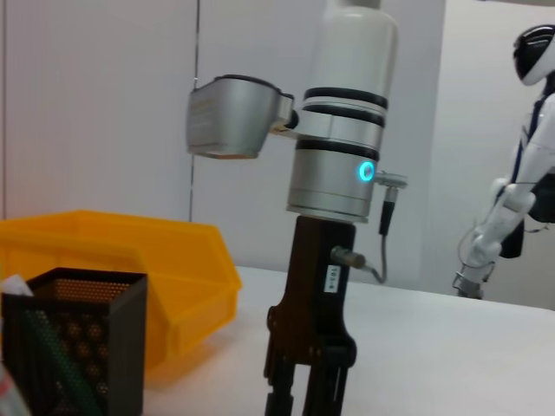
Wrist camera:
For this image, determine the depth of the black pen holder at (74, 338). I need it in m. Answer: 0.33 m.
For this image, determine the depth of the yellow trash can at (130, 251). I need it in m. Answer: 0.44 m.
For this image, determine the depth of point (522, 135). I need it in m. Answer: 2.01 m.
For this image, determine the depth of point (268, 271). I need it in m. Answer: 0.87 m.
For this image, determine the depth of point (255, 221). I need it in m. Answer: 0.90 m.
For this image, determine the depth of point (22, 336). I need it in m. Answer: 0.34 m.
